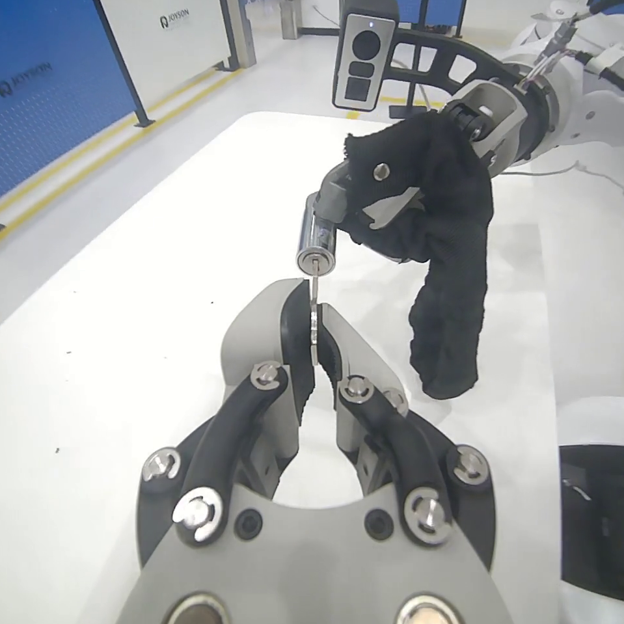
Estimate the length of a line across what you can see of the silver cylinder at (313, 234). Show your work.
Physical size ~ 1.6 cm
Edges: (300, 234), (335, 234)
Apparent size = 335 - 300 = 35 px
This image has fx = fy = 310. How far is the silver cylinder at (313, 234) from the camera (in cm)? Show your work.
Distance = focal length * physical size / apparent size = 310 * 1.6 / 35 = 14.2 cm
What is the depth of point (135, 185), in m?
2.08
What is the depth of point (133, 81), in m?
2.42
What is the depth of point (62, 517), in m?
0.23
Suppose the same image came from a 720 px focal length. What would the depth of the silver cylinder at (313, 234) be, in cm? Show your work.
Distance = focal length * physical size / apparent size = 720 * 1.6 / 35 = 32.9 cm
